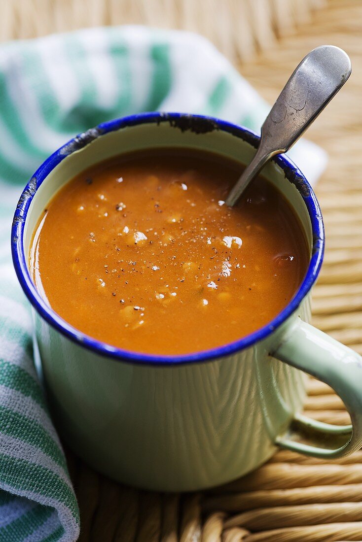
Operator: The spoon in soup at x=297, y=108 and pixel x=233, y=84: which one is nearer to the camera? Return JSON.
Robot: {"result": "spoon in soup at x=297, y=108"}
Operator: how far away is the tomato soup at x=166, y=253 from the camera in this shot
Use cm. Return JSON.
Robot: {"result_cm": 30.5}
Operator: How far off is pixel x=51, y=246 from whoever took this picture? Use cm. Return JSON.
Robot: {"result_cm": 30.8}
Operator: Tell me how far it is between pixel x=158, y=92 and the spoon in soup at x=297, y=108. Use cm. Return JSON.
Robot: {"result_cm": 9.8}
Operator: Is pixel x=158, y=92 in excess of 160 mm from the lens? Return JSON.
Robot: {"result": true}
